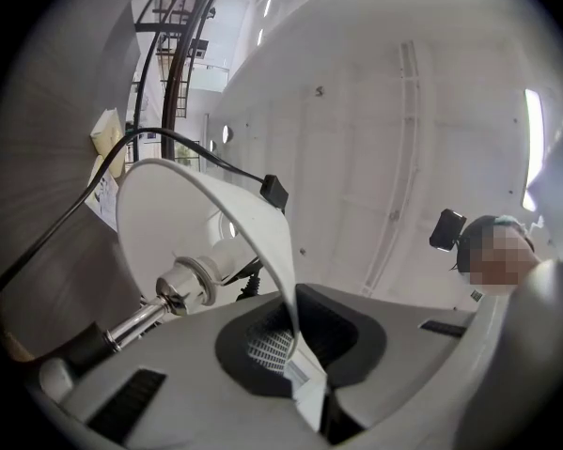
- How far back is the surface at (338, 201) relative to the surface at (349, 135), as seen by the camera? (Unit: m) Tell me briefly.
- 0.52 m behind.
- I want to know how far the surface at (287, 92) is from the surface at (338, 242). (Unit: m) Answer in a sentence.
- I get 3.71 m.
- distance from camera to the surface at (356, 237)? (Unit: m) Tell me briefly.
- Around 2.44 m.
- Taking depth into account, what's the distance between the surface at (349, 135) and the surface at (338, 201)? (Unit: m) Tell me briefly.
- About 1.22 m.
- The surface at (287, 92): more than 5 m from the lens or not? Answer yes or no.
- no
